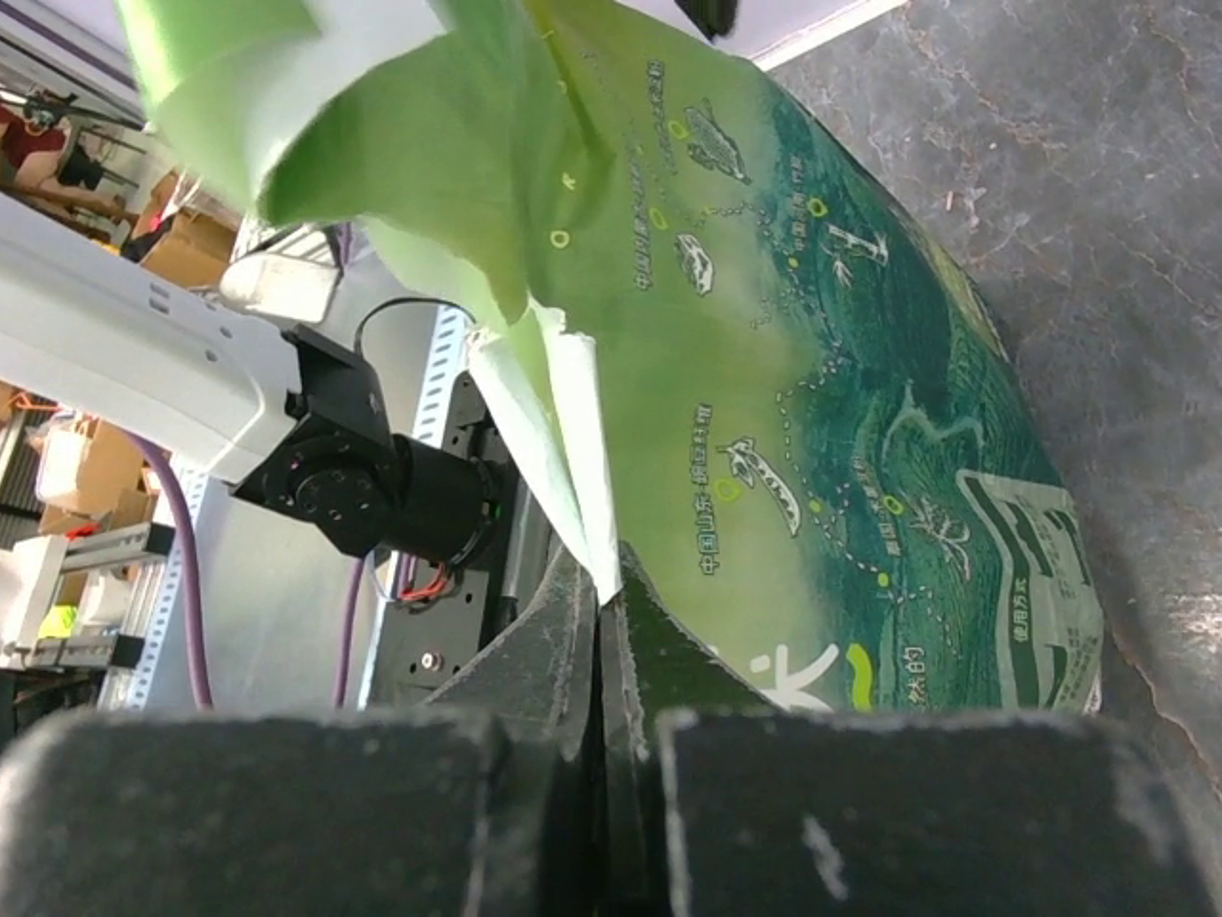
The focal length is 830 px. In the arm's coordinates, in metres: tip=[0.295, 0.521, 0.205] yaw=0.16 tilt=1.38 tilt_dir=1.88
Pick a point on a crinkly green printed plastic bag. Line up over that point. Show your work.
Crinkly green printed plastic bag: pixel (575, 163)
Going straight down, the gripper lands at: (945, 695)
Gap right in the image ≈ 0.007 m, after correcting for the viewing angle (in raw pixels, the point is left of the landing spot)
Gap up in the image ≈ 0.080 m
Image right, in the arm's axes = (cos(yaw), sin(yaw)) = (cos(0.16), sin(0.16)) = (0.987, 0.159)
Image up, in the arm's axes = (-sin(yaw), cos(yaw)) = (-0.159, 0.987)
Move = gap right × image right + gap up × image up = 0.007 × (0.987, 0.159) + 0.080 × (-0.159, 0.987) = (-0.006, 0.080) m
Target = tip + move = (0.295, 0.521) + (-0.006, 0.080) = (0.289, 0.601) m
Distance to move = √((-0.006)² + 0.080²) = 0.080 m
Lined up before the move (within 0.02 m)? 0.080 ≥ 0.02, so no
